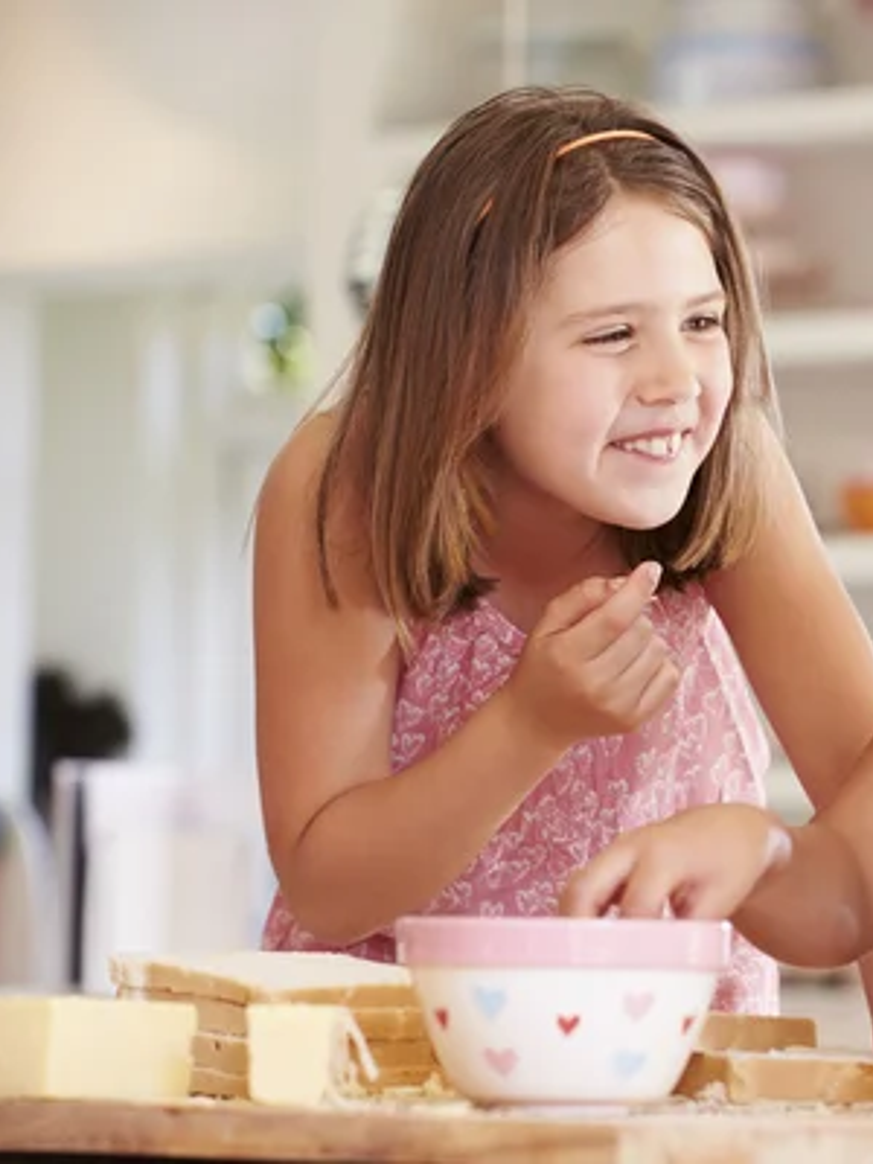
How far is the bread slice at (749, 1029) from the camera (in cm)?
207.6
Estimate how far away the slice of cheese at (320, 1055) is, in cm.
181.3
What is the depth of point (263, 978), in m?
2.017
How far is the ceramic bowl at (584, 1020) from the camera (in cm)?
179.8
